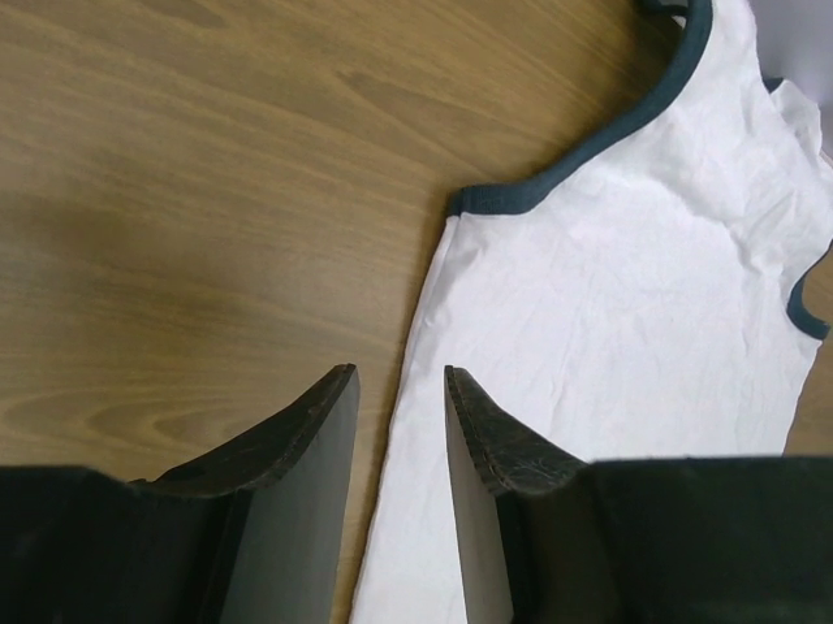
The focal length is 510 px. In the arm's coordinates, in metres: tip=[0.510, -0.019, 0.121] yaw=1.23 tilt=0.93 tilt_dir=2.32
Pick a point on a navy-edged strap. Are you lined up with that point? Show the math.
Navy-edged strap: at (518, 198)
Spot straight below the gripper: (290, 336)
Gap right in the image ≈ 0.131 m
Gap up in the image ≈ 0.070 m
Image right, in the arm's axes = (cos(yaw), sin(yaw)) = (cos(1.23), sin(1.23)) = (0.334, 0.942)
Image up, in the arm's axes = (-sin(yaw), cos(yaw)) = (-0.942, 0.334)
Move = gap right × image right + gap up × image up = 0.131 × (0.334, 0.942) + 0.070 × (-0.942, 0.334) = (-0.022, 0.147) m
New position = tip + move = (0.510, -0.019) + (-0.022, 0.147) = (0.488, 0.128) m
Length of the move = √((-0.022)² + 0.147²) = 0.149 m
Lined up (within 0.02 m)? 0.149 ≥ 0.02, so no
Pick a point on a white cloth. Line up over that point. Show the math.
White cloth: at (614, 308)
Spot straight below the gripper: (290, 336)
Gap right in the image ≈ 0.231 m
Gap up in the image ≈ 0.002 m
Image right, in the arm's axes = (cos(yaw), sin(yaw)) = (cos(1.23), sin(1.23)) = (0.334, 0.942)
Image up, in the arm's axes = (-sin(yaw), cos(yaw)) = (-0.942, 0.334)
Move = gap right × image right + gap up × image up = 0.231 × (0.334, 0.942) + 0.002 × (-0.942, 0.334) = (0.075, 0.218) m
New position = tip + move = (0.510, -0.019) + (0.075, 0.218) = (0.585, 0.199) m
Length of the move = √(0.075² + 0.218²) = 0.231 m
Lined up before the move (within 0.02 m)? 0.231 ≥ 0.02, so no
